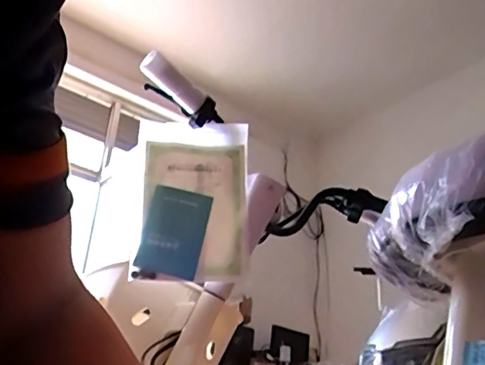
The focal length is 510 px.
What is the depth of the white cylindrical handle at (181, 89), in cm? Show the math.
Edge pixels: (146, 55), (223, 123)
True size ≈ 21.4 cm
Size in the image = √((223 - 146)² + (123 - 55)²) = 103 px
Distance = focal length · true size / size in the image = 510 · 21.4 / 103 = 106.0 cm
